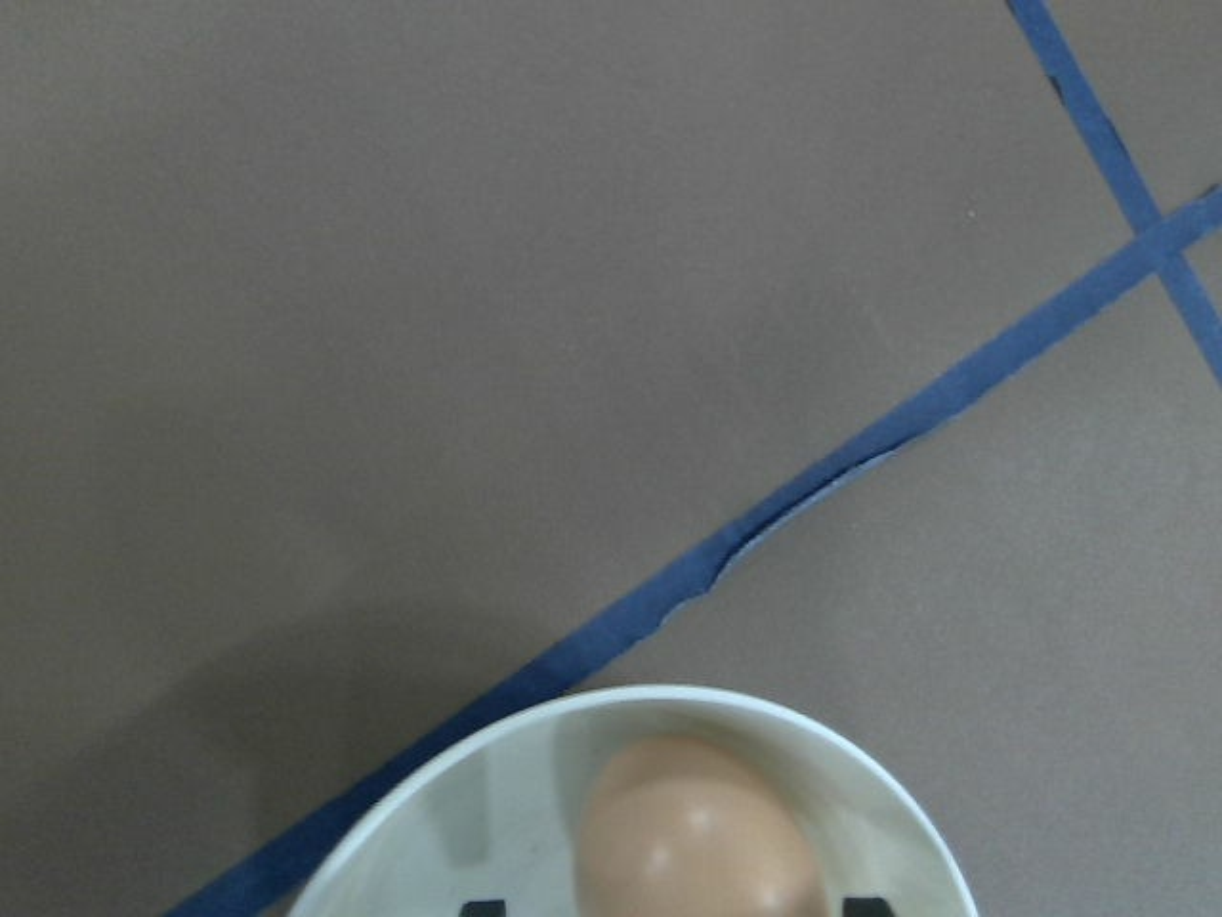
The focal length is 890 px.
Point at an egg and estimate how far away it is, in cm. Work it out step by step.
Pixel: (684, 835)
Endpoints: (579, 826), (797, 826)
Span in the image = 797 - 579 = 218 px
Physical span ≈ 4.1 cm
Distance = focal length * physical span / span in the image = 890 * 4.1 / 218 = 16.7 cm
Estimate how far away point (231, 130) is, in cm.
17.3
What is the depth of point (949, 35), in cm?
21.2
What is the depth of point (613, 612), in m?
0.185
